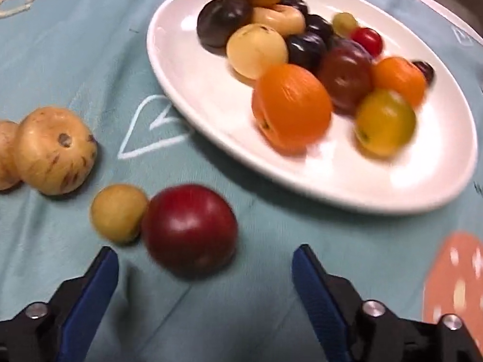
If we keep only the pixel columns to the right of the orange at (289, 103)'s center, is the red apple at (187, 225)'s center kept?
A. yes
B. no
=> B
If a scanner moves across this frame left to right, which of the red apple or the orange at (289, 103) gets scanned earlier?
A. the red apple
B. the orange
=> A
